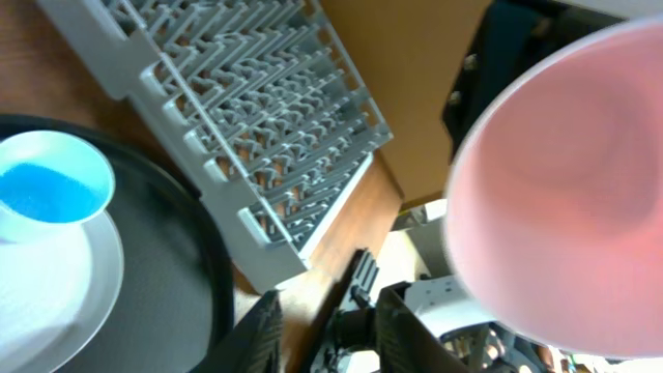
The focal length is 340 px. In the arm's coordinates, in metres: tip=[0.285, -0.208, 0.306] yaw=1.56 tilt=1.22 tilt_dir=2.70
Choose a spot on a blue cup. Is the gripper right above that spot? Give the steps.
Blue cup: at (56, 170)
Where the gripper would land: (36, 364)
Error right in the picture ≈ -0.053 m (as if seen from straight overhead; perspective puts the point's pixel right of the landing spot)
Error up in the picture ≈ 0.142 m
Picture right, in the arm's axes = (cos(yaw), sin(yaw)) = (cos(1.56), sin(1.56)) = (0.011, 1.000)
Picture up, in the arm's axes = (-sin(yaw), cos(yaw)) = (-1.000, 0.011)
Move = error right · picture right + error up · picture up = -0.053 · (0.011, 1.000) + 0.142 · (-1.000, 0.011) = (-0.143, -0.051) m
Goal = tip + move = (0.285, -0.208) + (-0.143, -0.051) = (0.142, -0.259) m
Length of the move = √((-0.143)² + (-0.051)²) = 0.152 m
Lined up (within 0.02 m)? 0.152 ≥ 0.02, so no
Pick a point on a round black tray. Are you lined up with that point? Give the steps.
Round black tray: at (169, 321)
Where the gripper would land: (36, 364)
Error right in the picture ≈ 0.102 m
Error up in the picture ≈ 0.048 m
Picture right, in the arm's axes = (cos(yaw), sin(yaw)) = (cos(1.56), sin(1.56)) = (0.011, 1.000)
Picture up, in the arm's axes = (-sin(yaw), cos(yaw)) = (-1.000, 0.011)
Move = error right · picture right + error up · picture up = 0.102 · (0.011, 1.000) + 0.048 · (-1.000, 0.011) = (-0.047, 0.103) m
Goal = tip + move = (0.285, -0.208) + (-0.047, 0.103) = (0.238, -0.105) m
Length of the move = √((-0.047)² + 0.103²) = 0.113 m
Lined up (within 0.02 m)? 0.113 ≥ 0.02, so no
